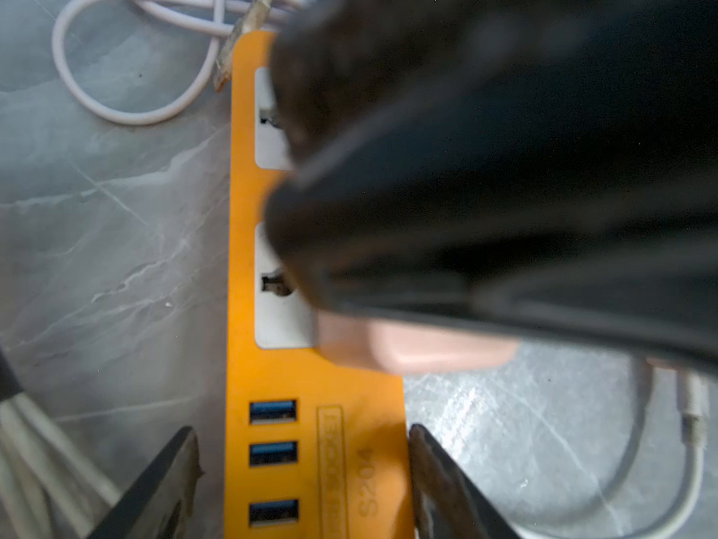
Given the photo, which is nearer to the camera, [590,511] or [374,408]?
[374,408]

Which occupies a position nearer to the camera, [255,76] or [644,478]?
[255,76]

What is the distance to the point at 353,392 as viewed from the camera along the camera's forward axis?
0.305 feet

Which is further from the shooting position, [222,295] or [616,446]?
[616,446]

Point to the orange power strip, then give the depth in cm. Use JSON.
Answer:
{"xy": [301, 385], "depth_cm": 8.9}

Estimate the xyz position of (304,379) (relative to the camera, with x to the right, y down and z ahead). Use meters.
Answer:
(-0.016, 0.028, 0.090)

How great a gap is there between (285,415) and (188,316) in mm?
51

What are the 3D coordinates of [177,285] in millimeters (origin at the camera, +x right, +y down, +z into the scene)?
(-66, 5, 111)

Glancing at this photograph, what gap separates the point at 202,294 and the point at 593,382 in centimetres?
15.8

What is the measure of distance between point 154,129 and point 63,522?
0.128 metres

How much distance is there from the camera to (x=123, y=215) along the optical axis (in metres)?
0.109

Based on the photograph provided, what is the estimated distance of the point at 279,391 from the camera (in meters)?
0.088

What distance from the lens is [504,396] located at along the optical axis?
0.141 m

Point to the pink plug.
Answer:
(414, 351)

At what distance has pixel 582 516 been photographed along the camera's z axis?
0.141 metres

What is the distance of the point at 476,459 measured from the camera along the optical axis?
13.3cm

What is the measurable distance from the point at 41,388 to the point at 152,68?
119mm

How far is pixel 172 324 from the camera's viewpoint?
0.356 feet

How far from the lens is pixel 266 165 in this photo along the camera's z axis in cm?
9.7
